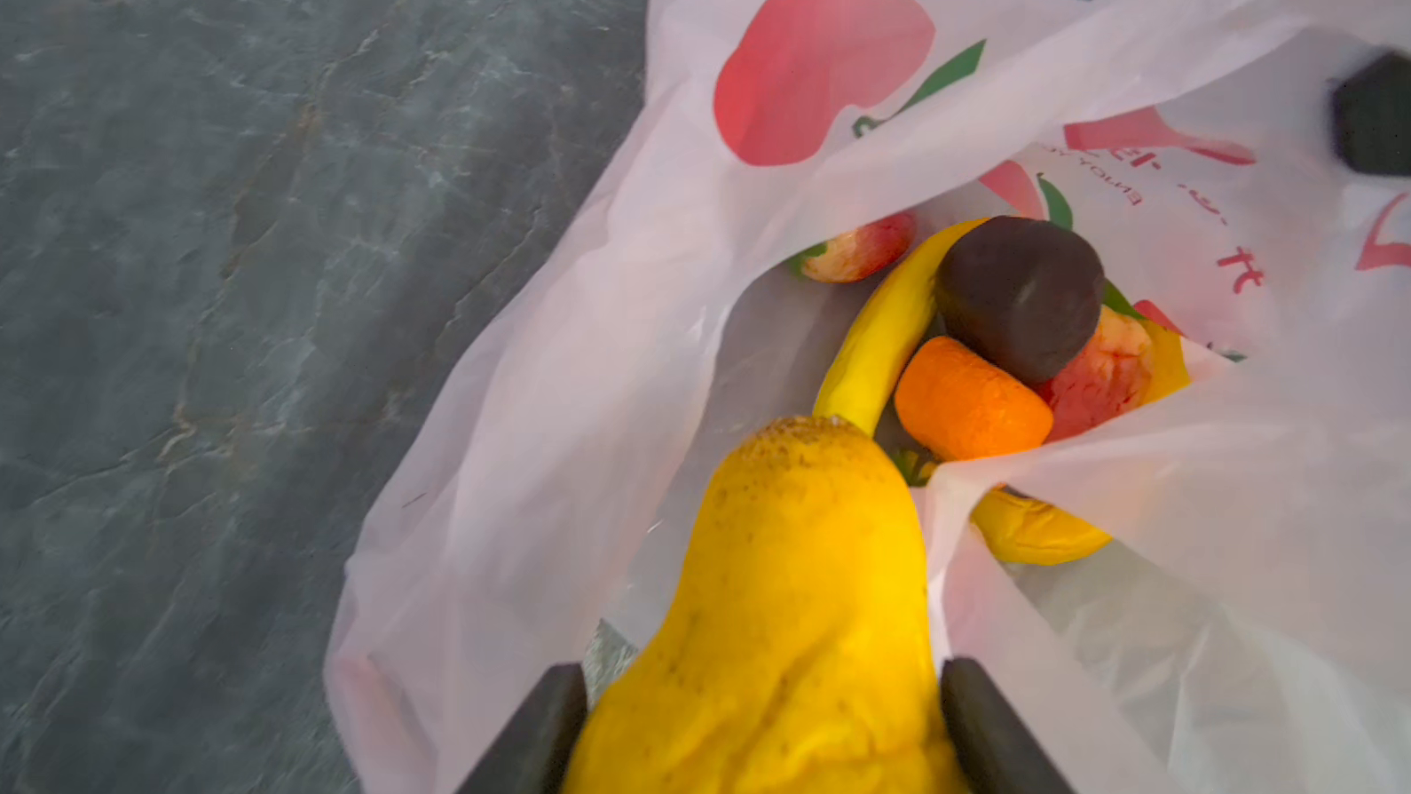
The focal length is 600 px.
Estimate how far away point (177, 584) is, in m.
0.20
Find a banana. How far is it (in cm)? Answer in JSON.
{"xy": [881, 333], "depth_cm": 23.6}
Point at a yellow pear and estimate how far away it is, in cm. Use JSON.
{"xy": [801, 574], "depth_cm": 8.1}
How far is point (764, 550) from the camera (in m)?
0.08
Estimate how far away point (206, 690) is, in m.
0.20
